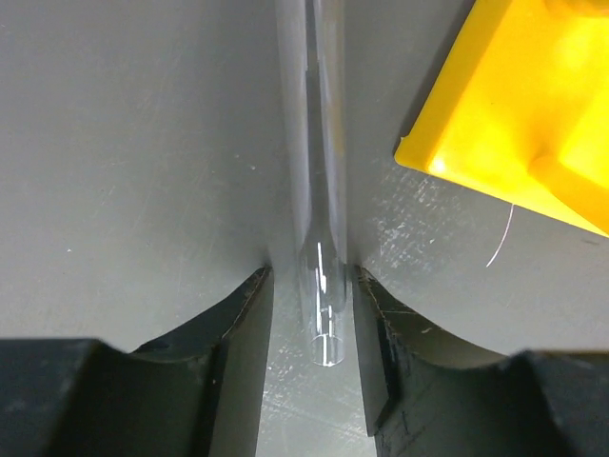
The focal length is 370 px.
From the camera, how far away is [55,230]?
140 mm

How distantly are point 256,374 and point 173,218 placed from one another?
6.4 cm

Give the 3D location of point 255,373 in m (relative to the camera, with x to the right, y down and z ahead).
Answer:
(-0.015, 0.041, 0.106)

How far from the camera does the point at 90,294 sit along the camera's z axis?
0.511 feet

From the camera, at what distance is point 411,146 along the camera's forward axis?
0.376 feet

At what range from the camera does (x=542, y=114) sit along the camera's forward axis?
101mm

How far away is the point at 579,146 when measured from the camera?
105mm

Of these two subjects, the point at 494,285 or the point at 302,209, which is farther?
the point at 494,285

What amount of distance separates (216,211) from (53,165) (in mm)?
57

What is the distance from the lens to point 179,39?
0.106 metres

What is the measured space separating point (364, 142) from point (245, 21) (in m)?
0.050

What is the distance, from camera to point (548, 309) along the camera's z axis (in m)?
0.158

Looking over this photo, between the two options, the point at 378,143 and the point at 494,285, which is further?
the point at 494,285

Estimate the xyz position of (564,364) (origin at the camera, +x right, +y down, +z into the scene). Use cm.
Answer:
(2.2, 1.2, 3.2)

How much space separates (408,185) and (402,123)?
0.022 meters

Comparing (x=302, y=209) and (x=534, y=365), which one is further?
(x=302, y=209)

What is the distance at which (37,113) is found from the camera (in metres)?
0.117

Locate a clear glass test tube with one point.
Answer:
(322, 209)
